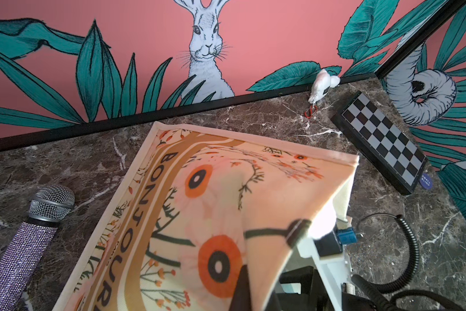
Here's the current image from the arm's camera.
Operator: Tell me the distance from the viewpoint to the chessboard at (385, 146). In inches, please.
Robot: 21.7 inches
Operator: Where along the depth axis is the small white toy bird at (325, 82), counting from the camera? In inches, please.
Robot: 20.8 inches
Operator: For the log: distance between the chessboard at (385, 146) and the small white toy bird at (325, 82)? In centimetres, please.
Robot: 24.0 centimetres
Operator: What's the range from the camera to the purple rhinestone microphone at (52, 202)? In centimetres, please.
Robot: 30.3 centimetres
